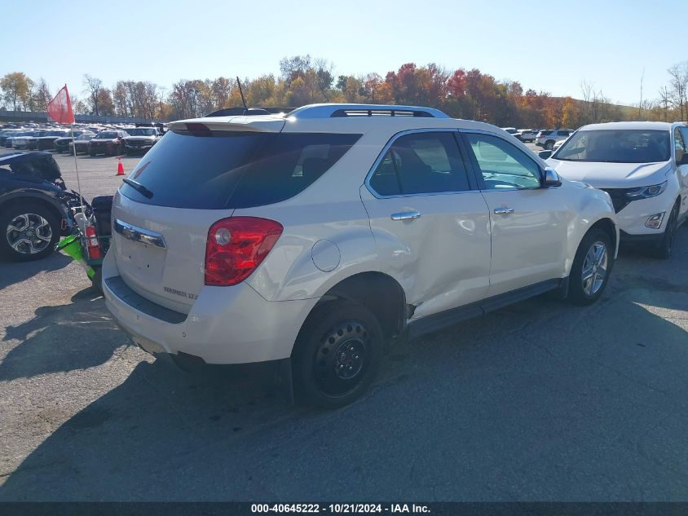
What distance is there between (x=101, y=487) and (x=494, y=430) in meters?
2.24

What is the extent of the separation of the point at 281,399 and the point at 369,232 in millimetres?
1244

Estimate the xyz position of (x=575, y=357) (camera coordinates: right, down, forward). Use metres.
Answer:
(1.85, 0.80, 4.60)

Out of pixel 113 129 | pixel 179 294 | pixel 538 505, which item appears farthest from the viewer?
pixel 113 129

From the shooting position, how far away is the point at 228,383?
344 centimetres

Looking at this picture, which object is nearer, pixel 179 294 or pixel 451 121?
pixel 179 294

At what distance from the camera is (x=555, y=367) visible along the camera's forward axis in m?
4.42

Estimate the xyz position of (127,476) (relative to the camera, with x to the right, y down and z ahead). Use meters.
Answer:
(-1.15, 1.16, 3.06)

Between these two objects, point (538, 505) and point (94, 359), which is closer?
point (538, 505)

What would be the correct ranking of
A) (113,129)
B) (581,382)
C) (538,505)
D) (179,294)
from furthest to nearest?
(113,129) > (581,382) > (179,294) > (538,505)

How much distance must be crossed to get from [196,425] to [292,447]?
670 millimetres

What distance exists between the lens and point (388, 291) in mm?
3896

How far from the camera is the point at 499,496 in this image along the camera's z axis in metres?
2.90

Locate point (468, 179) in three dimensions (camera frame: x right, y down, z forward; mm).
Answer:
(960, -605, 4433)

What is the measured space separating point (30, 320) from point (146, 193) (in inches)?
106

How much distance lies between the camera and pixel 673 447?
3.32 meters

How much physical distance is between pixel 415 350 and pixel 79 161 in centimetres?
3270

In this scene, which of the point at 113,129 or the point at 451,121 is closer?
the point at 451,121

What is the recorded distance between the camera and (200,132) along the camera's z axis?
3.72 meters

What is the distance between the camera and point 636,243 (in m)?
7.64

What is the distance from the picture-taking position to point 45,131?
5524cm

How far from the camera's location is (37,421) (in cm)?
363

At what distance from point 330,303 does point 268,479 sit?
3.58 feet
